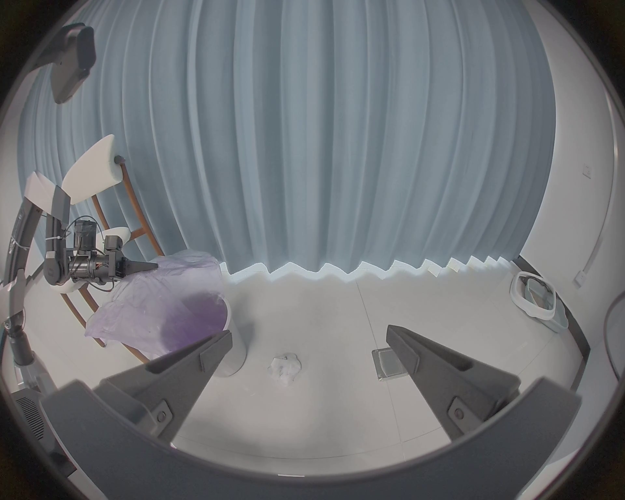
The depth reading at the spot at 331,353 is 55 cm.
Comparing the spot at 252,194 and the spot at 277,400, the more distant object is the spot at 252,194.
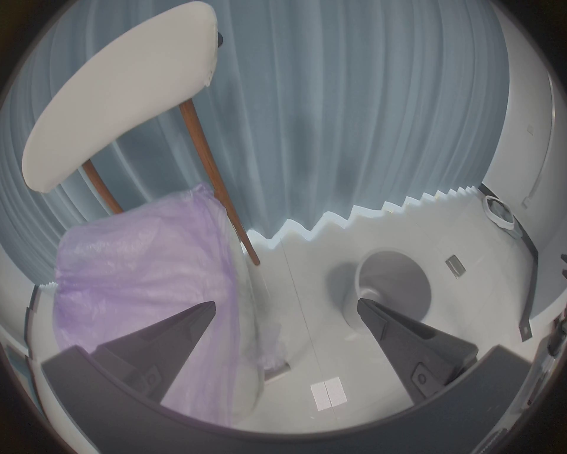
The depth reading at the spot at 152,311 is 11 cm.
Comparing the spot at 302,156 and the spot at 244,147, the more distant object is the spot at 302,156.
